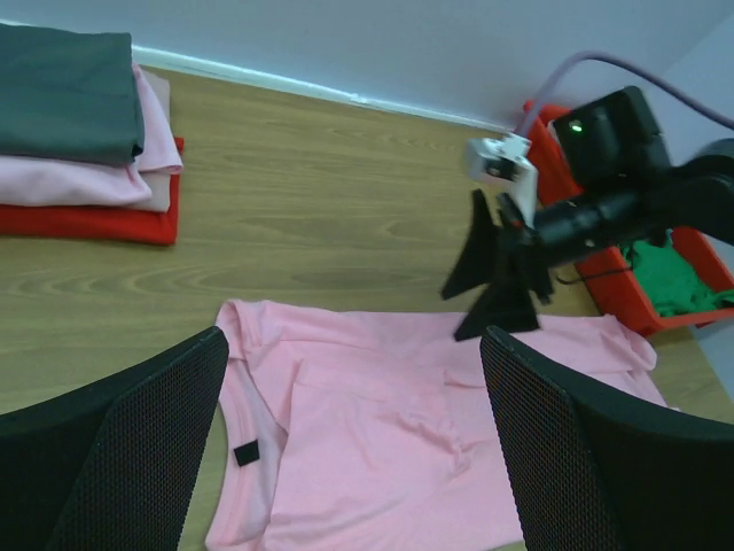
Prompt: What's nearer the camera in this picture, the point at <25, 274> or the point at <234, 220>?
(a) the point at <25, 274>
(b) the point at <234, 220>
Response: a

Prompt: What's nearer the camera in this picture, the point at <360, 372> or the point at <385, 69>?
(a) the point at <385, 69>
(b) the point at <360, 372>
Response: b

Prompt: What's nearer the camera in this picture, the point at <138, 342> or the point at <435, 333>?
(a) the point at <435, 333>
(b) the point at <138, 342>
Response: b

Prompt: Distance of the point at <309, 379> from the lens?
(a) 29.6 inches
(b) 89.0 inches
(c) 51.3 inches
(d) 17.0 inches
Response: d

